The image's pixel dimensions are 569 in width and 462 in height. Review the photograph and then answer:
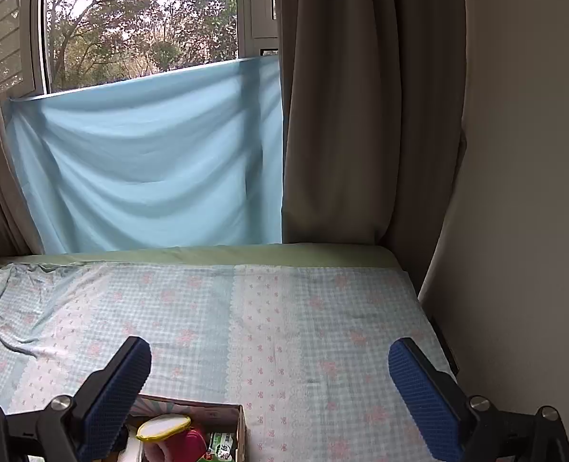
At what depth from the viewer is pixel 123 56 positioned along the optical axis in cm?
84.8

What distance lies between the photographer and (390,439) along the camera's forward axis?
45.3 cm

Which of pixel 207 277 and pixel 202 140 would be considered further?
pixel 202 140

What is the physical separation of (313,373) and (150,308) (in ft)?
1.607

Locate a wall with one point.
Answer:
[553,219]

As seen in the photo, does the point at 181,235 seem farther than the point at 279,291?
Yes

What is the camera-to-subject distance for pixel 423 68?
707 millimetres

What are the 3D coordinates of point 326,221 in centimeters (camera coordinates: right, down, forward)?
(14.5, -3.2, 99.4)

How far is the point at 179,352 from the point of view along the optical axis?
64.2cm

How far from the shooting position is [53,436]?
0.044 m

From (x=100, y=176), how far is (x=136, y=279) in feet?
1.758

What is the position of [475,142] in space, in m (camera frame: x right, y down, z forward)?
(0.569, -0.275, 0.709)

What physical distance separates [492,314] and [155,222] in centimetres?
129.4

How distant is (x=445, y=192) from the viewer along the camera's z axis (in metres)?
0.864

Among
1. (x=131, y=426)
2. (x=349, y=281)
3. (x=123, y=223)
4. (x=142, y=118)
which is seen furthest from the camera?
(x=123, y=223)

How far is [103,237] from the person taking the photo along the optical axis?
3.978 feet

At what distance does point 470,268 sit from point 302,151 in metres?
0.626

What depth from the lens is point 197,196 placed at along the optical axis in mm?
1148
